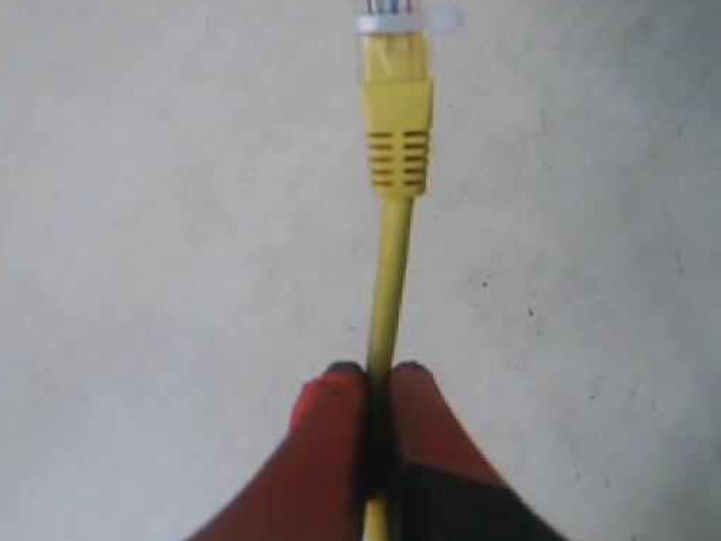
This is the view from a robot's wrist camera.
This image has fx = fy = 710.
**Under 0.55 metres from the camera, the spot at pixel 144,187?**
yes

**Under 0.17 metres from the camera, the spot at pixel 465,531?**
yes

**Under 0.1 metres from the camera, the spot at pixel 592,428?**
no

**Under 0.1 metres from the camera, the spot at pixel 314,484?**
yes

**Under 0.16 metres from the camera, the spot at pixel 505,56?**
no

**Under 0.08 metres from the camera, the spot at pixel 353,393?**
no

